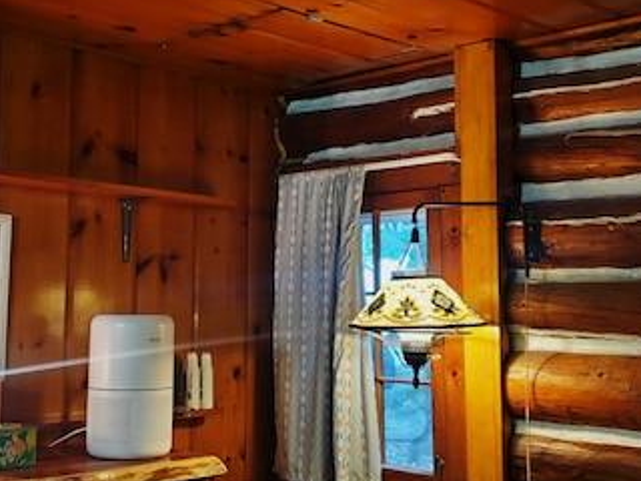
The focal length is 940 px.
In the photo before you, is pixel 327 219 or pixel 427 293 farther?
pixel 327 219

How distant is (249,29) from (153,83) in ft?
1.67

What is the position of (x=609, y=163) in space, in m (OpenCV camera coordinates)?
(0.85, -0.23, 2.83)

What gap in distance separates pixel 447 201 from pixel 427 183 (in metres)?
0.11

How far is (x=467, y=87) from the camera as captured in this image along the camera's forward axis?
303 centimetres

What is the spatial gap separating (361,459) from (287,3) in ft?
4.96

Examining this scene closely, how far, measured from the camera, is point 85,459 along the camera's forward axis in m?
2.59

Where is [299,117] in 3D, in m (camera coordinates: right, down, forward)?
(-0.08, -0.48, 3.65)

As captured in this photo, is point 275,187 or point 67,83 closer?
point 67,83

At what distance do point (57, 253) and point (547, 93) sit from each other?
5.31 ft

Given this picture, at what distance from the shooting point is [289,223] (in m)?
3.47

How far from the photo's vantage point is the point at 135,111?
3184 millimetres

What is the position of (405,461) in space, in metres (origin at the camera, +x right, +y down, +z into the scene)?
(0.28, 0.75, 3.21)

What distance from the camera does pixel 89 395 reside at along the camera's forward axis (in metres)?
2.68

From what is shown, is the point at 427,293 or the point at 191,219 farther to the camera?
the point at 191,219

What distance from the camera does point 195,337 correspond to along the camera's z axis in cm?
333

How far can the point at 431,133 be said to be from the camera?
3.23m

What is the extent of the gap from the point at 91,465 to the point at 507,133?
160 centimetres

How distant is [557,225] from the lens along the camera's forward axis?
9.56 ft

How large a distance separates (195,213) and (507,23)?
4.14ft

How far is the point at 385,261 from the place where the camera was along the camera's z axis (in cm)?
331
